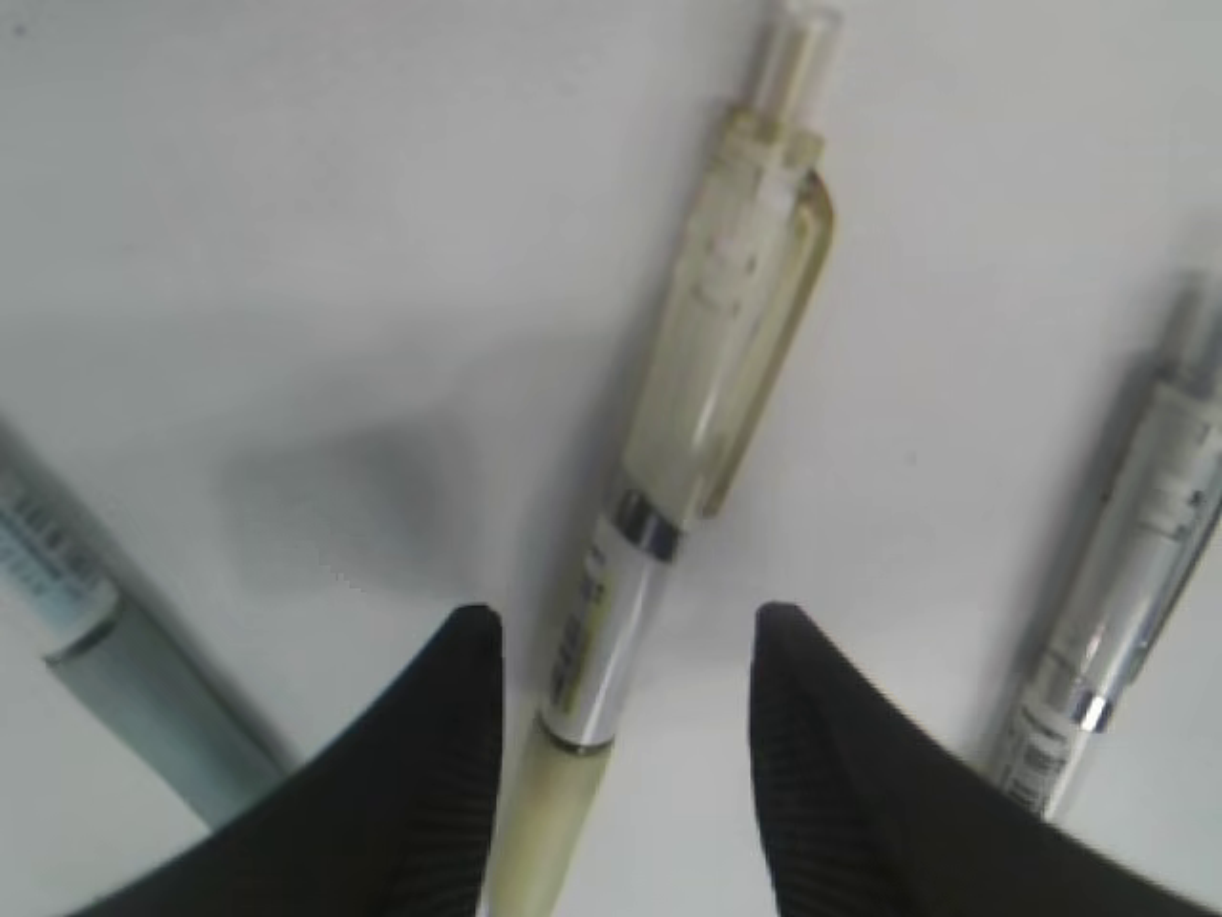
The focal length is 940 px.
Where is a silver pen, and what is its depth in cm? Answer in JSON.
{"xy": [1117, 595], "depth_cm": 12.2}
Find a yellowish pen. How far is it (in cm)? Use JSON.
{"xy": [669, 518], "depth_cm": 11.2}
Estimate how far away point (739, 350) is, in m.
0.10
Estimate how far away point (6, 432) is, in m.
0.11
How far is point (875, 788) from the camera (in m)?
0.08
